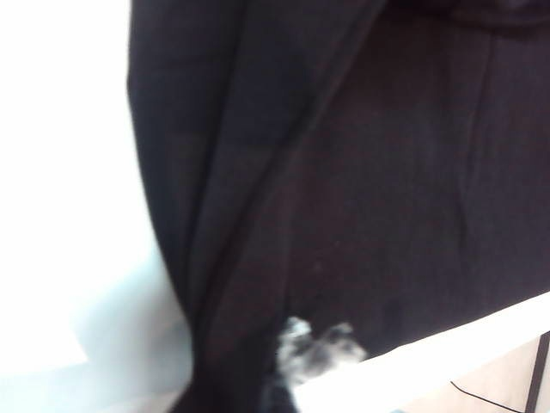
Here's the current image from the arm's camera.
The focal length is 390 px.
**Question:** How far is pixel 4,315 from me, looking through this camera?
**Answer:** 8.5 centimetres.

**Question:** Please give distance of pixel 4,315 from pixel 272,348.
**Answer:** 7.0 centimetres.

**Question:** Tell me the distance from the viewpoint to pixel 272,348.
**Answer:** 12.0 centimetres.

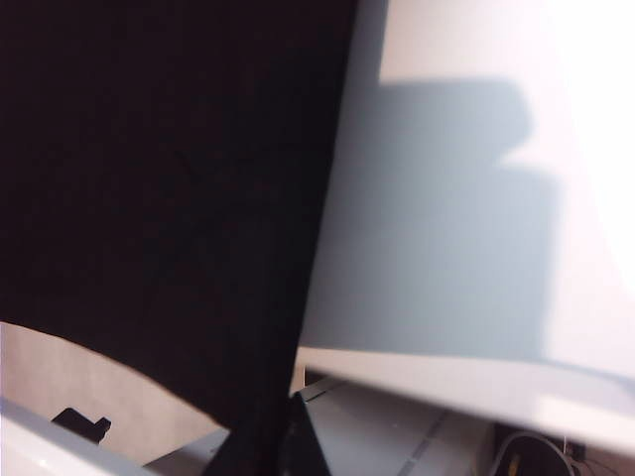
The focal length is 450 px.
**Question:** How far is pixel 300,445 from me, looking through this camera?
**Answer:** 8.0 centimetres.

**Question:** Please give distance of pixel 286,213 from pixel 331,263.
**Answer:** 3.2 centimetres.

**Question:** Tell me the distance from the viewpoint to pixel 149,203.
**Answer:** 24.3 centimetres.

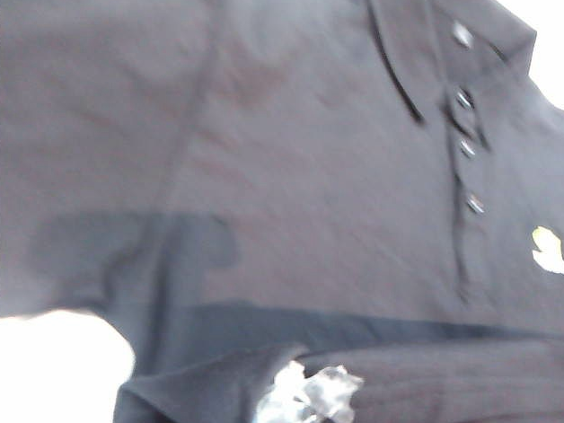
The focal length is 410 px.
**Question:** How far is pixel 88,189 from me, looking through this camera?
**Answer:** 18.3 centimetres.

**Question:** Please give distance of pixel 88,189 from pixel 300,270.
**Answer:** 11.4 centimetres.

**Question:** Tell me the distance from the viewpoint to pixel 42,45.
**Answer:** 18.8 centimetres.

